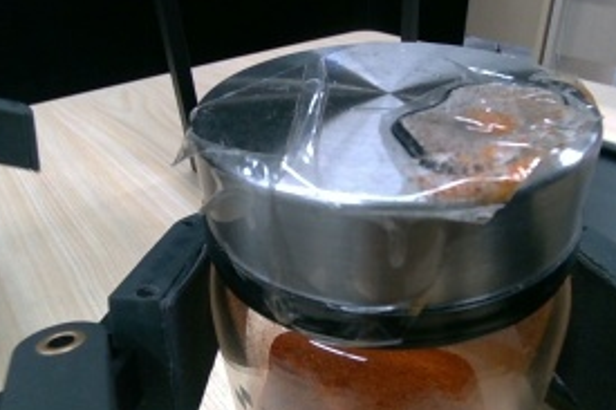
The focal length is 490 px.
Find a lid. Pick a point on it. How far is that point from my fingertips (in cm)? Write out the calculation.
Where the fingertips would meet: pixel (368, 237), depth ≈ 11.2 cm
Lid: pixel (395, 155), depth ≈ 5.8 cm
Ahead = object depth - fingertip depth = 5.8 - 11.2 = -5.4 cm
Right of the fingertips ≈ -0.1 cm
Down from the fingertips ≈ -1.3 cm
Total distance = √(ahead² + right² + down²) = √((-5.4)² + (-0.1)² + (-1.3)²) = 5.6 cm
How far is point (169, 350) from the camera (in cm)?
7.0
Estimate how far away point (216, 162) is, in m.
0.057
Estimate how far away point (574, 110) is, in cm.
6.9
